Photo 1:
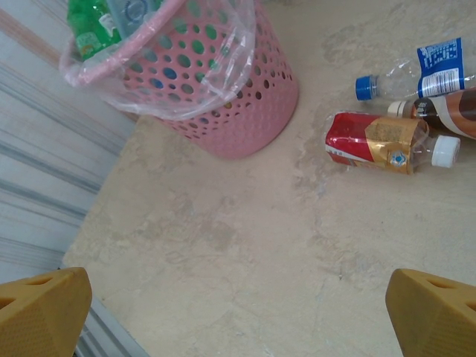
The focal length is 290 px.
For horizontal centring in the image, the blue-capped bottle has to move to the left.
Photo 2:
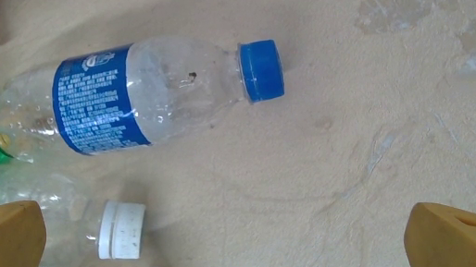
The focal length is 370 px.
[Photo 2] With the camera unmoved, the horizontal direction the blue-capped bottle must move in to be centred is right.
